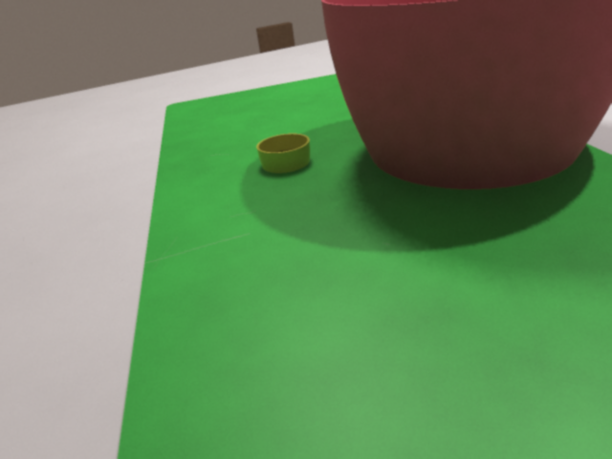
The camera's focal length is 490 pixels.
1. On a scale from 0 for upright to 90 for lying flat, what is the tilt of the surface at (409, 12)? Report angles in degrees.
2
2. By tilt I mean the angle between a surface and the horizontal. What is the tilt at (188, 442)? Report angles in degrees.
0
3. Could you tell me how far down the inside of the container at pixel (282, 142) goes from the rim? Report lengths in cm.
1.0
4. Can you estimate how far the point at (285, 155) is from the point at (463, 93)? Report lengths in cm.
11.2
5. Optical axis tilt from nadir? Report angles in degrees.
60
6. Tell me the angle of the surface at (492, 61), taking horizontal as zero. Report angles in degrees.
84
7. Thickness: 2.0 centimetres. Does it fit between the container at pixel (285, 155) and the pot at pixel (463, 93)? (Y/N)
Y.
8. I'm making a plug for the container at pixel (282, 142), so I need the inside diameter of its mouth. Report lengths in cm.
3.0
